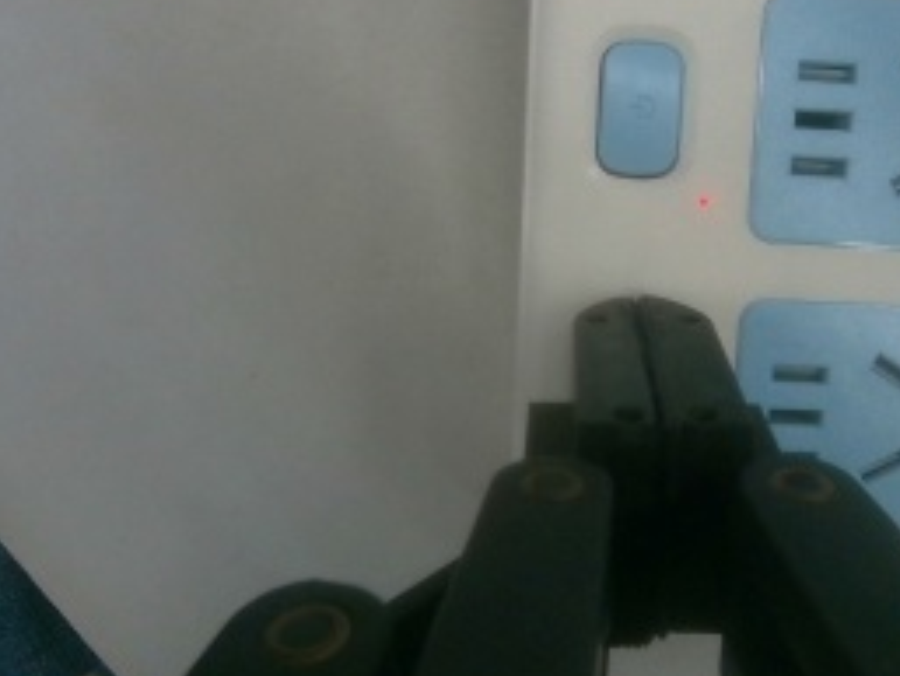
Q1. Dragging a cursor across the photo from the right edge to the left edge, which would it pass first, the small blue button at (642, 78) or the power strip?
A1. The power strip

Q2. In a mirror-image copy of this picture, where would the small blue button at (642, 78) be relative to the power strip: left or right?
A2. Right

